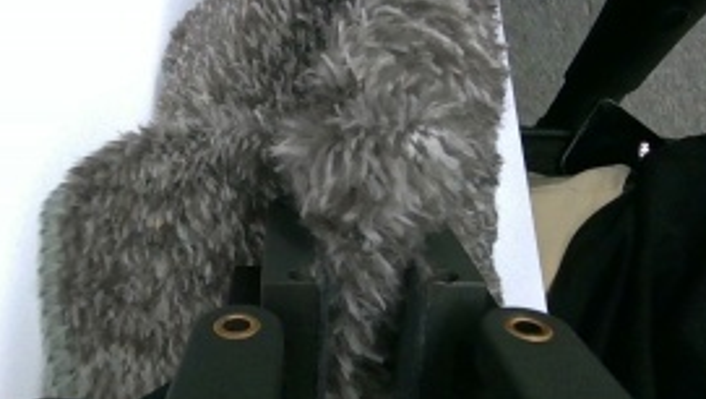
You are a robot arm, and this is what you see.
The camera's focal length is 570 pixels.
(1) Looking at this photo, is point x=540, y=337 farther from the camera than point x=574, y=230?
[1] Yes
[2] No
Solution: [2]
(2) Could you work out the distance between point x=480, y=61 and point x=540, y=337?
[1] 2.3 centimetres
[2] 4.6 centimetres
[3] 9.3 centimetres
[4] 1.1 centimetres
Solution: [2]
(3) Could you estimate how far point x=600, y=56 is from the camera?
[1] 41.7 centimetres
[2] 78.7 centimetres
Solution: [1]
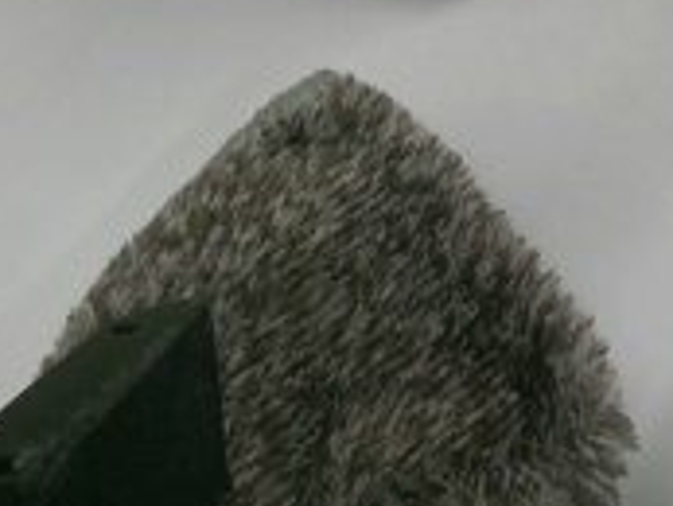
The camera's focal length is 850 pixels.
(4) Looking at this photo, is point x=597, y=406 farther from the camera than point x=328, y=375?
[1] Yes
[2] No
Solution: [2]
(5) Could you work out the distance between point x=367, y=130 and point x=215, y=472?
[1] 4.7 centimetres
[2] 2.6 centimetres
[3] 8.5 centimetres
[4] 1.4 centimetres
Solution: [3]
(6) Could you estimate how far point x=215, y=472 is from the camera?
[1] 9.6 centimetres
[2] 5.2 centimetres
[3] 2.8 centimetres
[4] 1.5 centimetres
Solution: [1]
